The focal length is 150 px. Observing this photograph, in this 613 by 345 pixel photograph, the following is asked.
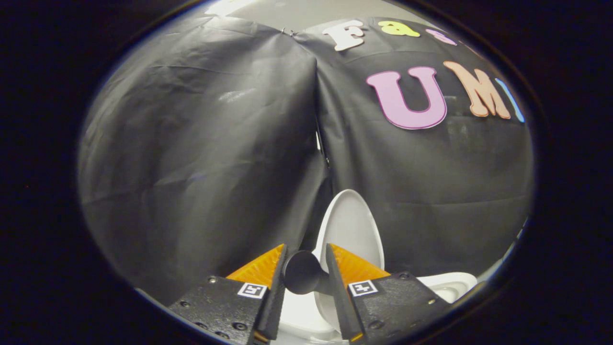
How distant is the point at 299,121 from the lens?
1.577 feet

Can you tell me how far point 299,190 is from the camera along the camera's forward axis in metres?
0.458

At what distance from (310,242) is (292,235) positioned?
0.082 m

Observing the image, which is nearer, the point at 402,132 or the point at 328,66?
the point at 402,132

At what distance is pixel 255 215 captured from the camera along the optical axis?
34.4 centimetres

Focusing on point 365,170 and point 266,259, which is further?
point 365,170

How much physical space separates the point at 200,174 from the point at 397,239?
64.9cm

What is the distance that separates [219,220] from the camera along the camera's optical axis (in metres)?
0.277

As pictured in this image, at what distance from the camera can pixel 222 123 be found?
312mm

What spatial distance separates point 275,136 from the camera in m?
0.408

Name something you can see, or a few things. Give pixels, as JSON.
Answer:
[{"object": "white toilet seat", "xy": [301, 316]}, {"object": "black round knob", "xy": [300, 273]}, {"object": "white toilet lid", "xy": [352, 225]}]

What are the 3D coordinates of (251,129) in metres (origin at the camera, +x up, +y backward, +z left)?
(0.135, -0.357, 0.151)

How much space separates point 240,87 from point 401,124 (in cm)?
54.8

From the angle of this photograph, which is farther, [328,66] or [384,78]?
[328,66]

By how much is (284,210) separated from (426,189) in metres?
0.463

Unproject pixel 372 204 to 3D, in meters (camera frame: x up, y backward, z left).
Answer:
(-0.117, -0.508, -0.217)

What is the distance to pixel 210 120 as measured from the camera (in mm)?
294

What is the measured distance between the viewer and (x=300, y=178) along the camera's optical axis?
471mm
